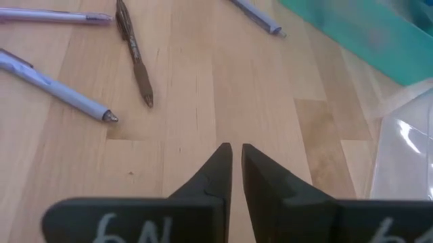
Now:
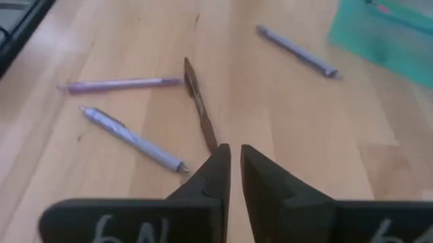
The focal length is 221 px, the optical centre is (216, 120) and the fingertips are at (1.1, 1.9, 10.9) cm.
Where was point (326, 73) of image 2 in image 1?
[270, 30]
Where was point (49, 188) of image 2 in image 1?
out of view
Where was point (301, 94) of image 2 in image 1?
[245, 48]
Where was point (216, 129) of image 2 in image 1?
[151, 76]
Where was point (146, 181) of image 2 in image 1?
[63, 131]
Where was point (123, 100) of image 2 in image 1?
[32, 36]
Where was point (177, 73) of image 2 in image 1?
[107, 11]
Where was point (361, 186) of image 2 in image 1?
[295, 138]
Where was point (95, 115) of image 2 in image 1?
out of view
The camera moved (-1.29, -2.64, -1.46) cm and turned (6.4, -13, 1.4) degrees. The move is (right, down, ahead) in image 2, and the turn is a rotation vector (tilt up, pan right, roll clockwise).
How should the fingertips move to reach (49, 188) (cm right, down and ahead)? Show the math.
In image 1: out of view, so can't triangulate
Depth ≈ 20.5 cm
Right of the camera ≈ -15.7 cm
Down from the camera ≈ 6.4 cm
Offset = (right, down, depth) − fingertips = (-15.7, 6.4, 20.5) − (1.1, 1.9, 10.9) = (-16.8, 4.5, 9.6) cm
Between the fingers? no
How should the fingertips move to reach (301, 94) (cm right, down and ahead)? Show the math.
In image 1: (245, 48)
Lens distortion: small
With the camera's turn undone = (245, 48) rotated by (-6.4, 13, -1.4) degrees = (295, 70)
Parallax in y = 70 − 94 = -24 px
Pixels from centre = 70 − 120 = -50 px
Depth = (focal length × move down − pixels from centre × move ahead) ÷ parallax = (221 × (-2.64) − (-50) × (-1.46)) ÷ (-24) = (-583.44 − 73) ÷ (-24) = -656.44 ÷ (-24) = 27.4 cm
Right of the camera = (x − centre x) × depth ÷ focal length = (301 − 216) × 27.4 ÷ 221 = 10.5 cm
Down from the camera = (y − centre y) × depth ÷ focal length = (94 − 120) × 27.4 ÷ 221 = -3.2 cm
Offset = (right, down, depth) − fingertips = (10.5, -3.2, 27.4) − (1.1, 1.9, 10.9) = (9.4, -5.1, 16.5) cm
Between the fingers? no
